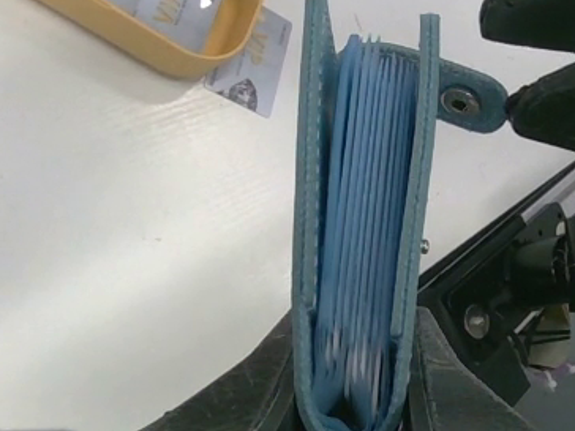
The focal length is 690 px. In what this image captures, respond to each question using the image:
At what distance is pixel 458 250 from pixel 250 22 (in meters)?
0.267

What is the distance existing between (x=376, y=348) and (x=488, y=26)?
106 mm

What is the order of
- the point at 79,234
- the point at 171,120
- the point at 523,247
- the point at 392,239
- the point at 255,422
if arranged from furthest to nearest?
the point at 523,247
the point at 171,120
the point at 79,234
the point at 392,239
the point at 255,422

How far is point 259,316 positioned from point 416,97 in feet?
1.254

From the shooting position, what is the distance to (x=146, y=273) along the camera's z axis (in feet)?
1.463

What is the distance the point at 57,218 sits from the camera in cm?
42.5

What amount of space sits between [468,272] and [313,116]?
49.9cm

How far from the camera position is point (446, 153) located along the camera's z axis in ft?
2.001

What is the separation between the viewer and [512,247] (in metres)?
0.617

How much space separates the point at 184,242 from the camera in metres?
0.462

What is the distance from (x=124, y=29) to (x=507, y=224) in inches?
14.97

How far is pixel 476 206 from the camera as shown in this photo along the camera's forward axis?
2.026ft

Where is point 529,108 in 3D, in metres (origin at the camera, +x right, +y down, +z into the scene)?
(0.053, -0.024, 0.146)

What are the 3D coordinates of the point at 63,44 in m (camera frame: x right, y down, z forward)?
(-0.135, -0.104, 0.448)

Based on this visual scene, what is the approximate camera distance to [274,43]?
0.531 metres

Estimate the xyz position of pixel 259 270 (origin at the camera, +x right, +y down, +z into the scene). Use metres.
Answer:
(-0.018, 0.039, 0.488)

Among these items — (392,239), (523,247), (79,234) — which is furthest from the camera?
(523,247)

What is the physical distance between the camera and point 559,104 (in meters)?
0.145

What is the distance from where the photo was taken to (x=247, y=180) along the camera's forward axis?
1.627 feet

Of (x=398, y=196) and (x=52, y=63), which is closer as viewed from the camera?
(x=398, y=196)

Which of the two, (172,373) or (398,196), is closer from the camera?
(398,196)

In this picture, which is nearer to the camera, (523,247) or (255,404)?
(255,404)

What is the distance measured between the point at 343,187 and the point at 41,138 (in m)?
0.359
